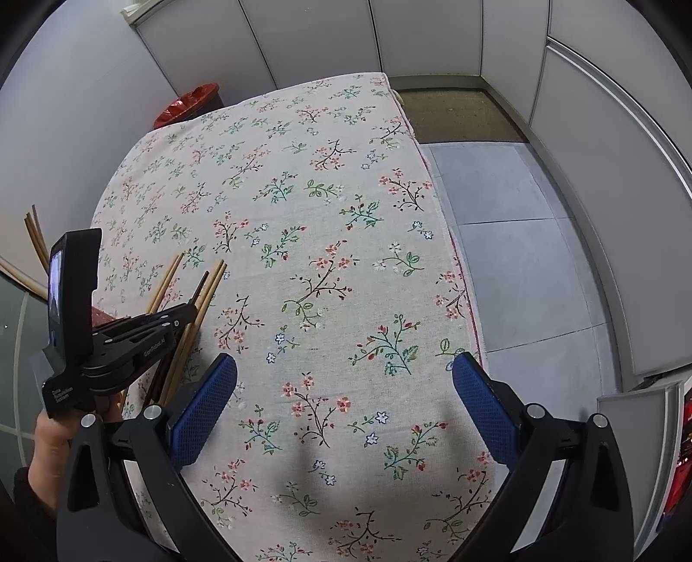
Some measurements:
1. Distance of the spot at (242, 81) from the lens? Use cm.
73.8
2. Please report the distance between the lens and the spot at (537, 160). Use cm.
60.9
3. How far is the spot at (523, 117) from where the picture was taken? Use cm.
57.6
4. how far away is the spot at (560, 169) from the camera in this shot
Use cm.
48.5
